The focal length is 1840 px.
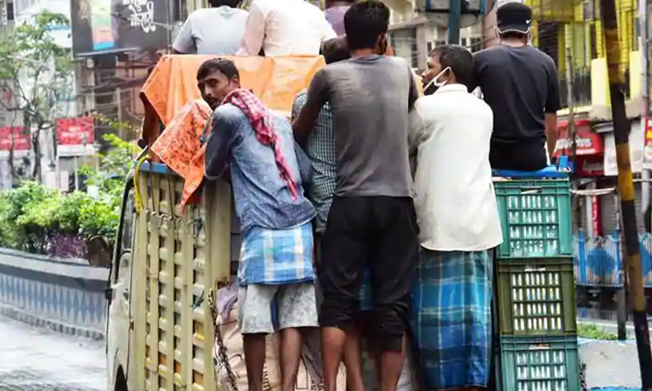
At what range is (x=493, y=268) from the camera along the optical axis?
25.9ft

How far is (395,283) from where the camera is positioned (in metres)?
7.60

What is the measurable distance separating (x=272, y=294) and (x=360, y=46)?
1.12m

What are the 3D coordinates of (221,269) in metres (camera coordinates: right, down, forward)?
(-0.45, 0.32, 7.90)

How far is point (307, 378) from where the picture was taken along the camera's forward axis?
25.5 feet

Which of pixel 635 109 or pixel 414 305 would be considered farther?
pixel 635 109

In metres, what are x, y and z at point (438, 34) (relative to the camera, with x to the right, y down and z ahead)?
(2.79, -3.98, 45.77)

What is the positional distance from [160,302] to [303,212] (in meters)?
1.74

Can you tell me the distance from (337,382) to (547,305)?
0.96 m

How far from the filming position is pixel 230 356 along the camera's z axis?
777 centimetres

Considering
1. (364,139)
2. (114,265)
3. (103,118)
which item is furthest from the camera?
(103,118)

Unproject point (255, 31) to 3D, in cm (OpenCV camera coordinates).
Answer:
(-37, -86, 973)

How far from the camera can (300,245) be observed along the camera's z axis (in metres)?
7.65

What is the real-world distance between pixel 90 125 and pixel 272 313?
2526 inches

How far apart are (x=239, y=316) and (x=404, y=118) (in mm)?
1083

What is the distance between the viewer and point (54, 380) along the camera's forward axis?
18532 millimetres

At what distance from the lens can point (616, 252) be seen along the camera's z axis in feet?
105

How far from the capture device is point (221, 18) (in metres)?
10.4

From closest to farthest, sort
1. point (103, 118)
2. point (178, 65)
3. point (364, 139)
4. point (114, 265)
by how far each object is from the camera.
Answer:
1. point (364, 139)
2. point (178, 65)
3. point (114, 265)
4. point (103, 118)

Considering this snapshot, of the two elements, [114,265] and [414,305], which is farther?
[114,265]

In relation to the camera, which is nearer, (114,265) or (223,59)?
(223,59)

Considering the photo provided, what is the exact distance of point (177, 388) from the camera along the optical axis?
8.76 m

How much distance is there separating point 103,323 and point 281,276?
15761 millimetres
